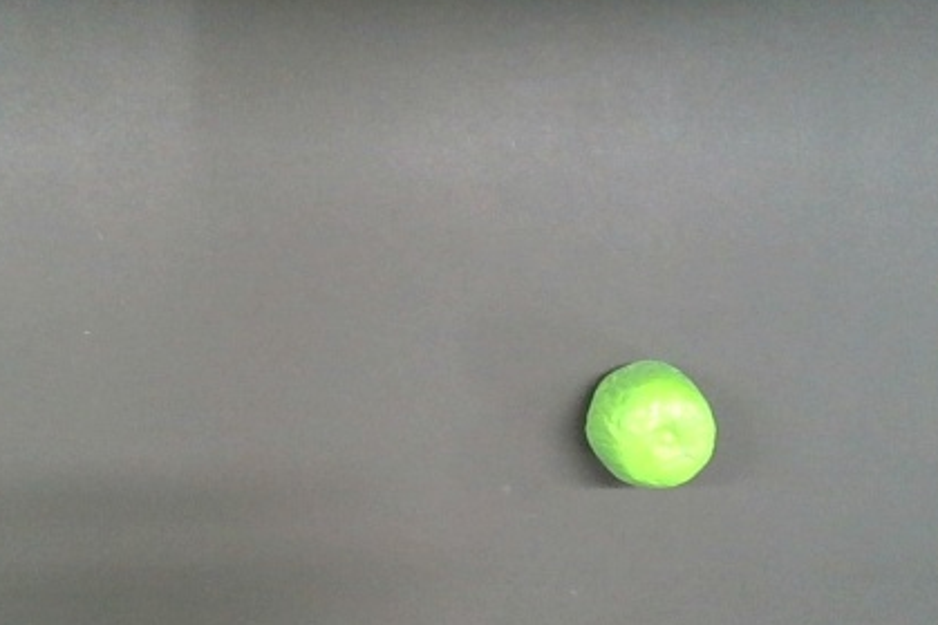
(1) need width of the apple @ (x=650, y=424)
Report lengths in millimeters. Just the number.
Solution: 79
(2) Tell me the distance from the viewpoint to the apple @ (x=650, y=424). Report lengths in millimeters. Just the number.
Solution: 487
